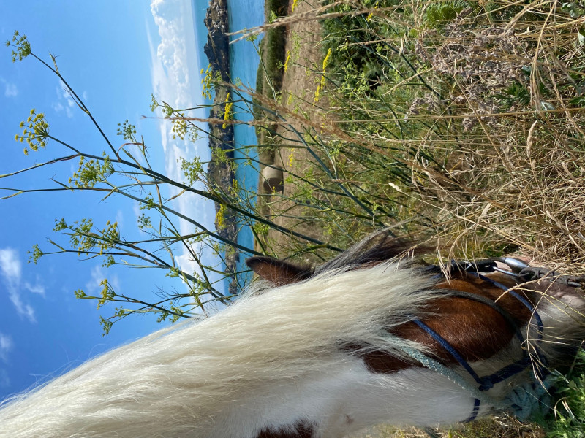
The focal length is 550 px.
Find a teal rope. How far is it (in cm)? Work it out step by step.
Location: (512, 403)
Endpoints: (382, 336), (548, 409)
Size in pixels = √((548 − 382)² + (409 − 336)²) = 181 px
Real size ≈ 32.0 cm
Depth = focal length × real size / size in pixels = 550 × 32.0 / 181 = 97.2 cm
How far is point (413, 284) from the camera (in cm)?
92.6
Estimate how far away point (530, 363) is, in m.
0.925
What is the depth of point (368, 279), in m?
0.915
